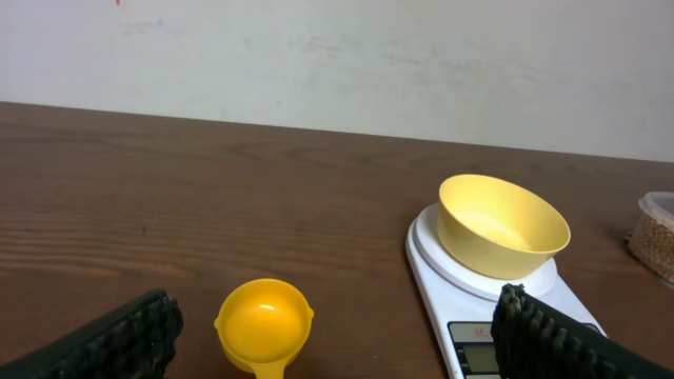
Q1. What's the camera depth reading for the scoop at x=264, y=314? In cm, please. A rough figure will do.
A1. 26 centimeters

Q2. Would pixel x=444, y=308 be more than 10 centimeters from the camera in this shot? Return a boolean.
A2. True

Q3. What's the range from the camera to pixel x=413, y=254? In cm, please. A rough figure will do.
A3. 33 centimeters

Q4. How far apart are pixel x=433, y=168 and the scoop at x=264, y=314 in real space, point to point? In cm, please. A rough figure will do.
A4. 38 centimeters

